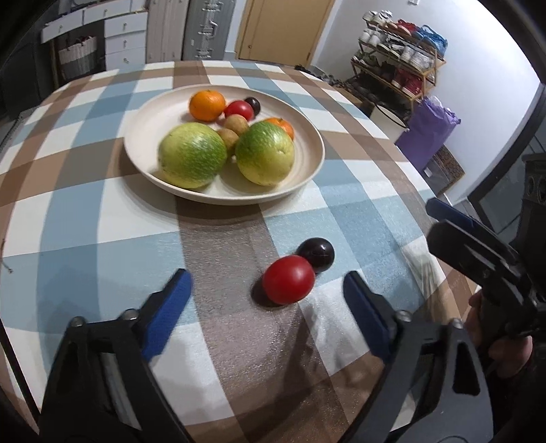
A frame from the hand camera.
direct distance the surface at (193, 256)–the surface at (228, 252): 24 millimeters
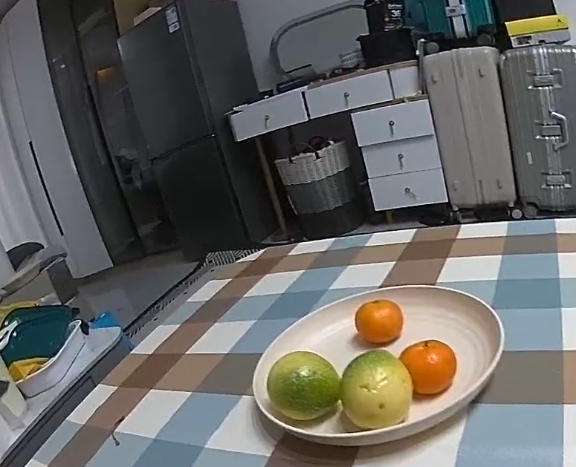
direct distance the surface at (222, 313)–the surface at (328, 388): 300 millimeters
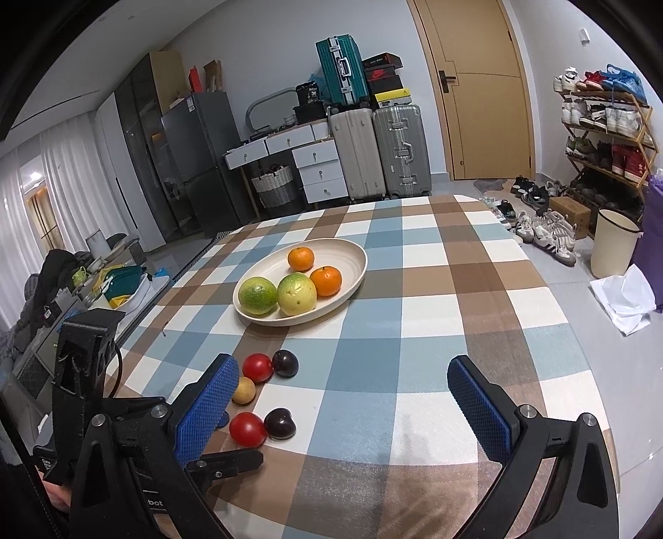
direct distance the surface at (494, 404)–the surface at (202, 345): 346 millimeters
